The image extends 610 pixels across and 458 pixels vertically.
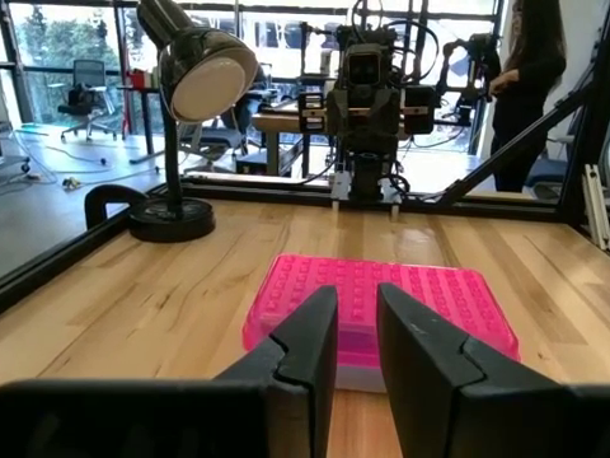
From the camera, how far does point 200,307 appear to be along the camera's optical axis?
43.6 centimetres

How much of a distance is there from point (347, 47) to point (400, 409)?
590 mm

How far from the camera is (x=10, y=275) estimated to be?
454mm

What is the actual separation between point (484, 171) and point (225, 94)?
0.463 meters

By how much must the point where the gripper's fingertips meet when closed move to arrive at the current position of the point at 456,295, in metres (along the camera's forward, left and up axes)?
(0.238, -0.116, -0.037)

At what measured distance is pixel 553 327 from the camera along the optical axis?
1.359 feet

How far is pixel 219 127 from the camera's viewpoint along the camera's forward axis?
147.16 inches

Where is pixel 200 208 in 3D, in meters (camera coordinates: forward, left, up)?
(0.650, 0.163, 0.032)

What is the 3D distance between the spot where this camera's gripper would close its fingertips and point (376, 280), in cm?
26.0

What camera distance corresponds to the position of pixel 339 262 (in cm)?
39.9

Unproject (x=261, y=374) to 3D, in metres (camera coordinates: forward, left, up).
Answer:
(0.061, 0.006, -0.022)

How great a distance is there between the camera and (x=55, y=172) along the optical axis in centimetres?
383.9

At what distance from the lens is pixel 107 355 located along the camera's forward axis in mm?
361

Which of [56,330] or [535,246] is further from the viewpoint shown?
[535,246]

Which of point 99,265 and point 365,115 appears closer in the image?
point 99,265

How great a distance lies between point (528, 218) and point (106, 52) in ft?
16.246

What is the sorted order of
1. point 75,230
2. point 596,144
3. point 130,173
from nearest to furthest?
point 596,144, point 75,230, point 130,173

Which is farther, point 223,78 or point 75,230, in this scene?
point 75,230

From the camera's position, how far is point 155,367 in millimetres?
348

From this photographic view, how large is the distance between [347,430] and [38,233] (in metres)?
3.025

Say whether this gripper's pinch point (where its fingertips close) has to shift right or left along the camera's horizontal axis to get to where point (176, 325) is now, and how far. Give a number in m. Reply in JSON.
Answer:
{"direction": "left", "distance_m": 0.140}

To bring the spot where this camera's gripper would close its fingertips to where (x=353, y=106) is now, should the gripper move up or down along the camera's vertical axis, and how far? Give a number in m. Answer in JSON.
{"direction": "up", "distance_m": 0.189}

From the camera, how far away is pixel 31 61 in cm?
452.1

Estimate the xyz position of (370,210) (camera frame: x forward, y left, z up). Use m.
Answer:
(0.752, -0.120, 0.033)

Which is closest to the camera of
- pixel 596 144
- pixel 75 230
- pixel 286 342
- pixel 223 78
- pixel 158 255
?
pixel 286 342

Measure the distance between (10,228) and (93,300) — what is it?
2950 millimetres

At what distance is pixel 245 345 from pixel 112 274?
252mm
